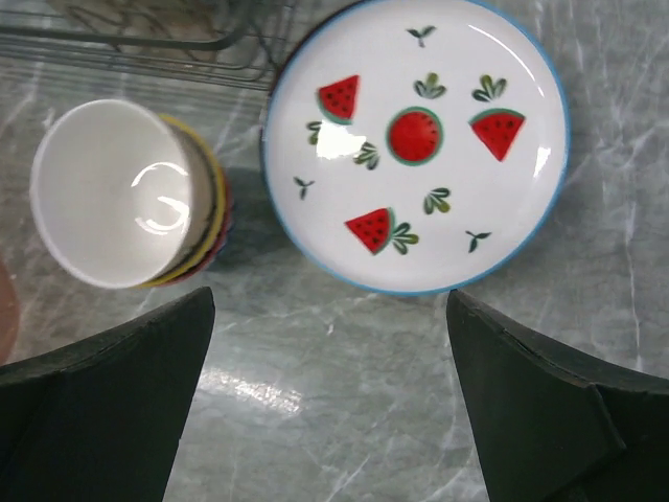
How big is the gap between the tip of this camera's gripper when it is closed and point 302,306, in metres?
0.19

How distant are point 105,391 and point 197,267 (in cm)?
22.7

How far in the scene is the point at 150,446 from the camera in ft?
0.34

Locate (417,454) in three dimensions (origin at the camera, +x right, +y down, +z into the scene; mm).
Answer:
(56, 154, 306)

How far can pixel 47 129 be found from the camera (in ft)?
1.38

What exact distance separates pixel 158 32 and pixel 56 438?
389 millimetres

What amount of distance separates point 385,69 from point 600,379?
0.27m

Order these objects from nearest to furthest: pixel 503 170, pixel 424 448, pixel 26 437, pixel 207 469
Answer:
pixel 26 437 → pixel 503 170 → pixel 424 448 → pixel 207 469

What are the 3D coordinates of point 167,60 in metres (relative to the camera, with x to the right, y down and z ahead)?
(-0.169, -0.182, 0.394)

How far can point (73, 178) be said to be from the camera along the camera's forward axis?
10.90 inches

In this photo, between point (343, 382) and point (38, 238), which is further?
point (38, 238)

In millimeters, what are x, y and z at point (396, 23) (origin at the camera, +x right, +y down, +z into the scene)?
(38, -159, 288)

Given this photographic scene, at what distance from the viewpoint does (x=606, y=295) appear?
293 millimetres

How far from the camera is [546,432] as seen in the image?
0.08m

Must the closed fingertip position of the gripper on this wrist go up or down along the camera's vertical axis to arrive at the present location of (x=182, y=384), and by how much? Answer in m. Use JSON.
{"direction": "down", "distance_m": 0.022}

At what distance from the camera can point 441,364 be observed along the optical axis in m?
0.31

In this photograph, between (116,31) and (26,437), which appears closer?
(26,437)

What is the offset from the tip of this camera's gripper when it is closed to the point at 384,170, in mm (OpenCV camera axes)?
(36, -74, 147)

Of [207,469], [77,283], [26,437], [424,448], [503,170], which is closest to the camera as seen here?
[26,437]

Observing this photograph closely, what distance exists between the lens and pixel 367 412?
1.041 feet

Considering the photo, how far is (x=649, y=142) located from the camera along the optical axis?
0.983ft

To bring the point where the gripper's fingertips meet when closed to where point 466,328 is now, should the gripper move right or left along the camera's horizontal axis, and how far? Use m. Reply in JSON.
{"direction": "right", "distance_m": 0.044}

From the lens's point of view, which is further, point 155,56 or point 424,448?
point 155,56

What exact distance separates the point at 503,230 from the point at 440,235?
41mm

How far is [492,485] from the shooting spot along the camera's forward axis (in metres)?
0.10

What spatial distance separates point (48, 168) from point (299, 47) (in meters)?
0.19

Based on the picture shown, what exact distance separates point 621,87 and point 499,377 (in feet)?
1.02
